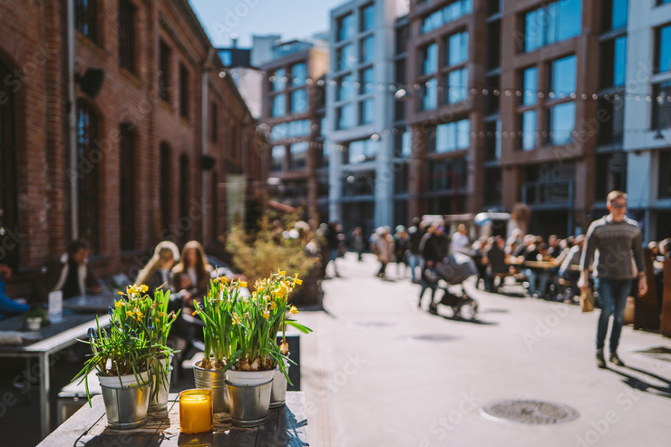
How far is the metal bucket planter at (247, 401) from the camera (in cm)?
261.7
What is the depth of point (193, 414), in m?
2.584
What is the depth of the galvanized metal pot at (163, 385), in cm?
277.1
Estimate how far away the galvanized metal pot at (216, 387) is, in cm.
276.6
